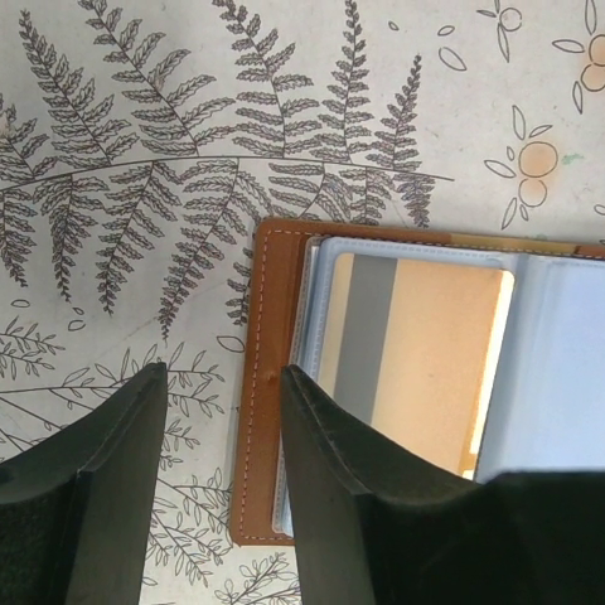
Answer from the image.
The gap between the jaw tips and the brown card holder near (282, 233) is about 45 mm.
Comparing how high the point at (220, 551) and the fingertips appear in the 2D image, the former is lower.
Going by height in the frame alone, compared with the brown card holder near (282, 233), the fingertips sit lower.
